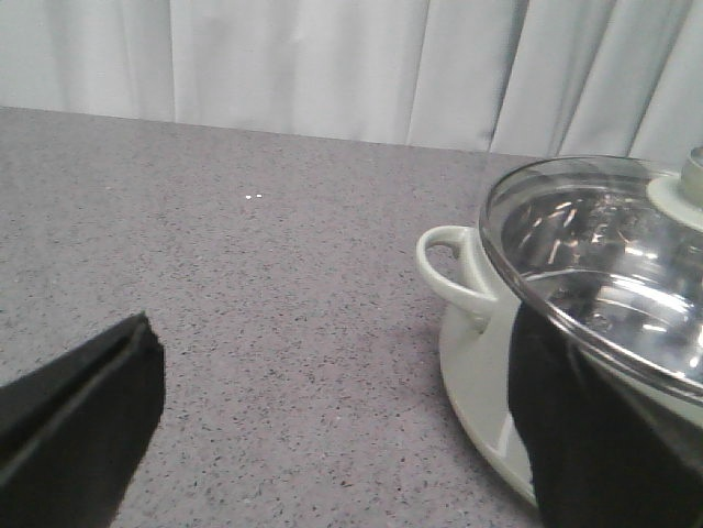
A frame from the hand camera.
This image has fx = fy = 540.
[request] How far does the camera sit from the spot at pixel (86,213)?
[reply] 0.545 meters.
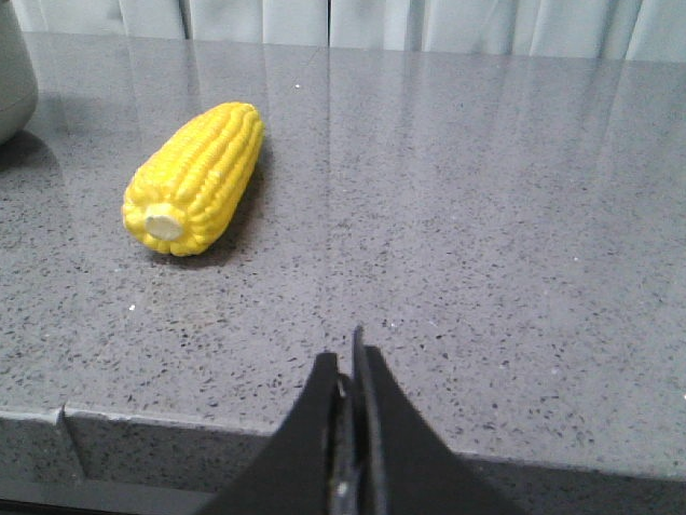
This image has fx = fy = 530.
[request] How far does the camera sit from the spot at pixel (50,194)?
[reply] 0.327 meters.
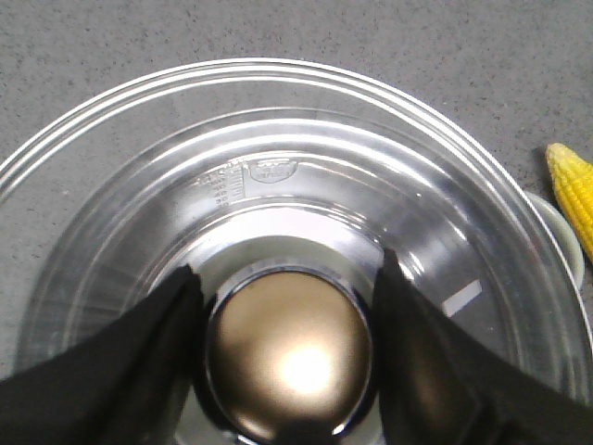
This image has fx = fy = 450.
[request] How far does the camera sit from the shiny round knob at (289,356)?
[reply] 0.099 meters.
